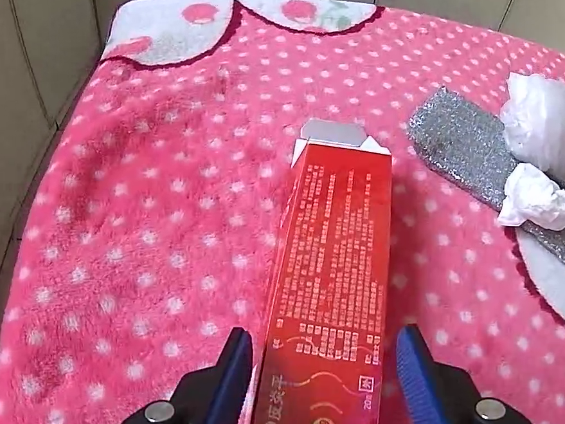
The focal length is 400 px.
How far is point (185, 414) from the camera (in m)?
0.08
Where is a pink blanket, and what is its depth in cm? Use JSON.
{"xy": [150, 237], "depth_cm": 16.4}
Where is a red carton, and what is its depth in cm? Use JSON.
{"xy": [317, 394], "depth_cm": 11.5}
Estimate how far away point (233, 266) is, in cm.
16.6
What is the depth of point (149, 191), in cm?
17.8
